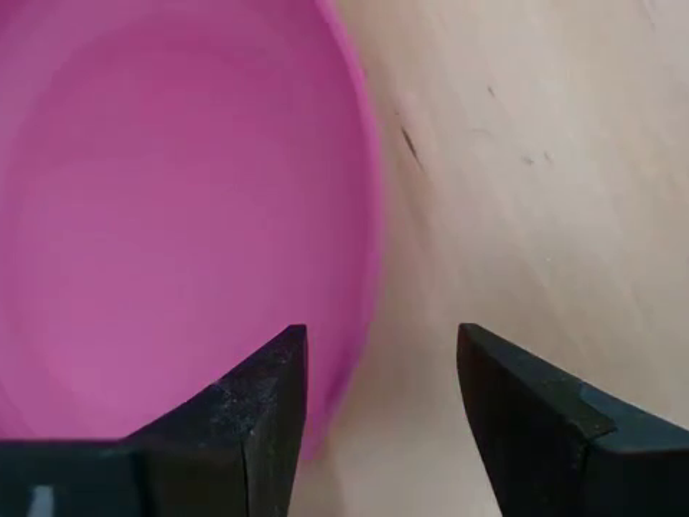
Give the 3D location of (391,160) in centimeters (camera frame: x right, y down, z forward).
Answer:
(1.3, -2.8, 13.1)

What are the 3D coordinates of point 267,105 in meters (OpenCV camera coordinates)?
(-0.023, -0.046, 0.141)

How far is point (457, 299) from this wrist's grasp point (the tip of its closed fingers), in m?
0.03

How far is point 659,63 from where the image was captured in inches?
4.24

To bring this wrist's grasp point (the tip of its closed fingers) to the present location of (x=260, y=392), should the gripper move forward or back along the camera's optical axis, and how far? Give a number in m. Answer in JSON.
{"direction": "back", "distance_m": 0.039}

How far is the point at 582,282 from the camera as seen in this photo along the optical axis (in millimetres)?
111

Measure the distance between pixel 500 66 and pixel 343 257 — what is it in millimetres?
65

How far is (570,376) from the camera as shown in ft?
0.25

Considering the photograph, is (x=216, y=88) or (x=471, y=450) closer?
(x=471, y=450)

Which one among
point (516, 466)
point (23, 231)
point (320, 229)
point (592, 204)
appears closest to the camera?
point (516, 466)

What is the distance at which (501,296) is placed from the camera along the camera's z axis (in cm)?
11.8

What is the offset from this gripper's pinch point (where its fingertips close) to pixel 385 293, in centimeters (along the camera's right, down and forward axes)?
(0.1, -0.9, 2.1)

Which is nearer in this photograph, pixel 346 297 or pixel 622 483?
pixel 622 483

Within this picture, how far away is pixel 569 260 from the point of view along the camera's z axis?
0.11m

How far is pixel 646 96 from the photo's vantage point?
0.11 m

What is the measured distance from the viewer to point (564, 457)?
64 mm

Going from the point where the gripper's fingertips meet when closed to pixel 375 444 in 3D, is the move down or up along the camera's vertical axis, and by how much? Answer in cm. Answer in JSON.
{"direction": "down", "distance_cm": 3.2}

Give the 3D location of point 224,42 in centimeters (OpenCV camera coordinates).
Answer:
(-3.8, -6.8, 14.7)

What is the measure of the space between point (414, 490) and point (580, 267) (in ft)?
0.24

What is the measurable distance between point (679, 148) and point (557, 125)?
2.7 centimetres

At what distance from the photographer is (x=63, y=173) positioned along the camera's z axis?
0.576ft

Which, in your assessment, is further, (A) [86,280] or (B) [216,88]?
(A) [86,280]

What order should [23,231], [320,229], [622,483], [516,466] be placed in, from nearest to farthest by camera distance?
[622,483], [516,466], [320,229], [23,231]

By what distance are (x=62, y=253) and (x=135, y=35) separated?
84 mm

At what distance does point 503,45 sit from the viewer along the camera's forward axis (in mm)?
121

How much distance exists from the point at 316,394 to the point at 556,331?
0.208 ft

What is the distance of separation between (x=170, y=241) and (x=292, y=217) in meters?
0.05
